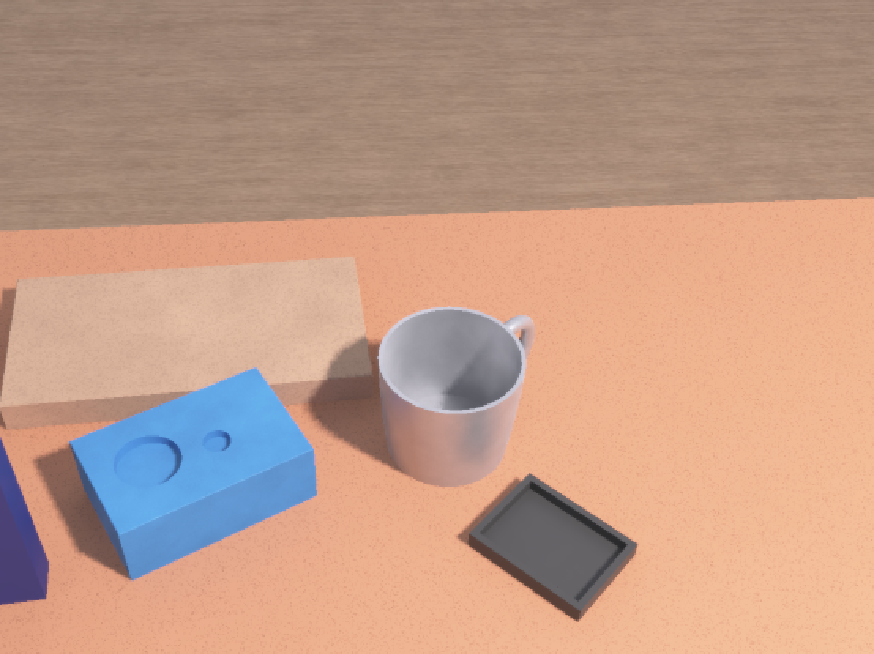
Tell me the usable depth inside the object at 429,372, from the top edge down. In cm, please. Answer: 8 centimeters.
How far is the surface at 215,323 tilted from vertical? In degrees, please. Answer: 90°.
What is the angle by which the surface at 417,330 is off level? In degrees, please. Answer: 88°.
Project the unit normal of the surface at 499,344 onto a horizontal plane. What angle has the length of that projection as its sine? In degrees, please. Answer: 88°.
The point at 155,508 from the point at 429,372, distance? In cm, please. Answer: 21 centimeters.
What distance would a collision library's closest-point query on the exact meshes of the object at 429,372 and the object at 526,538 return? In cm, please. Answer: 2 centimeters.
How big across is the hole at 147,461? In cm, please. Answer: 4 centimeters.
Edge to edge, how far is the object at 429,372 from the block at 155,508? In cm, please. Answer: 5 centimeters.
